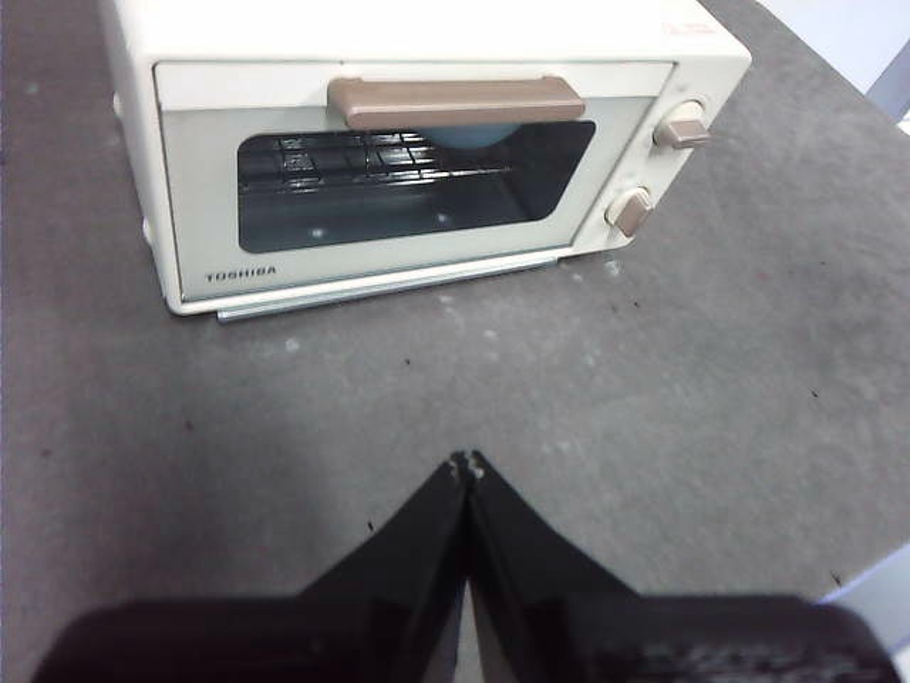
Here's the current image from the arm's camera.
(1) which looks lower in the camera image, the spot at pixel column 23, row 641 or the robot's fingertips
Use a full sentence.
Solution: The spot at pixel column 23, row 641 is lower in the camera image.
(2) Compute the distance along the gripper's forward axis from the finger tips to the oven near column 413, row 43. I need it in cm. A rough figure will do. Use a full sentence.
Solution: The approach depth from the fingertips to the oven near column 413, row 43 is about 24 cm.
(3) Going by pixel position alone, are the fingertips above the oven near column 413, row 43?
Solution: No.
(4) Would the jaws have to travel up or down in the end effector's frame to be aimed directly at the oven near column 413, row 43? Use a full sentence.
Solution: To aim directly at the oven near column 413, row 43, the end effector must shift, in its own frame, up.
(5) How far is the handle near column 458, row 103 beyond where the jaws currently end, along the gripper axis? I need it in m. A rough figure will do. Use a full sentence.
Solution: In the gripper's forward direction, the gap from the tips to the handle near column 458, row 103 measures 0.23 m.
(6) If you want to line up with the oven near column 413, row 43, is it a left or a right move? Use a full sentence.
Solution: Measured against the claw, the oven near column 413, row 43 lies left.
